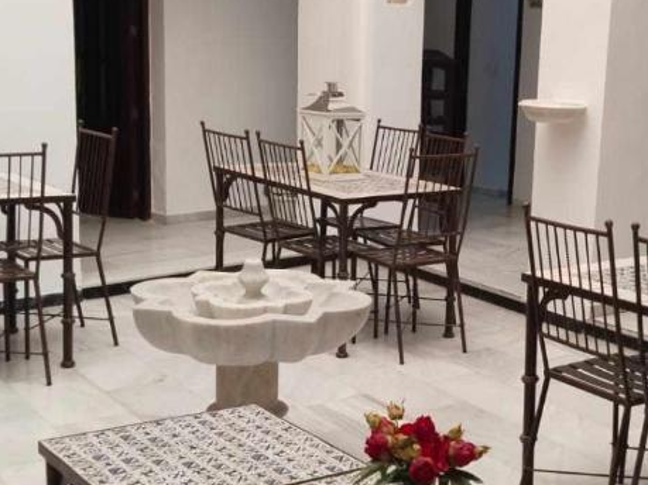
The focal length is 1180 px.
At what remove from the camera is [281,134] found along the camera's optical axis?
353 inches

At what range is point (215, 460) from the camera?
272 cm

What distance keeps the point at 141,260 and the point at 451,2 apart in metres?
4.40

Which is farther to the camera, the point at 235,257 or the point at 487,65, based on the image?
the point at 487,65

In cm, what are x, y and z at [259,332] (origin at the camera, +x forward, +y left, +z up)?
(355, 19, -27)

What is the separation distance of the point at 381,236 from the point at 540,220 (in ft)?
8.41

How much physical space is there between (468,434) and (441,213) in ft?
5.47

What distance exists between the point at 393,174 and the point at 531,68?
3522 millimetres

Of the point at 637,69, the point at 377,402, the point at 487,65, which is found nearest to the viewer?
the point at 377,402

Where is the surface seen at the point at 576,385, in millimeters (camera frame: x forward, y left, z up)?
(3561, -774, -441)

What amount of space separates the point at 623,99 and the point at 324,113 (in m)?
1.49

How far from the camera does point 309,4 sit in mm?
7406

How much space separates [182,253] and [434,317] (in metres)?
1.92

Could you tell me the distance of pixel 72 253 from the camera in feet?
17.4

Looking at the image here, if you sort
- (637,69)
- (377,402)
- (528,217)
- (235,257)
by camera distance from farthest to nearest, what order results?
(235,257), (637,69), (377,402), (528,217)

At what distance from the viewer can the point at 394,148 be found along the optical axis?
7.06m

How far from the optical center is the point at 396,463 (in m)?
2.30

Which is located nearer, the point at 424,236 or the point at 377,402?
the point at 377,402

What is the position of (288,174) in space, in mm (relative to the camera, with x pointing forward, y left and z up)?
(6099, 174, 348)

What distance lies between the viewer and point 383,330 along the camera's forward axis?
19.2 feet

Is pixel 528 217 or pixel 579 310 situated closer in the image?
pixel 528 217

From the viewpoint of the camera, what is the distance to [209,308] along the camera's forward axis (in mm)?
3744

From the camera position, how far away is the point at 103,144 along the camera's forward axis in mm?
7744
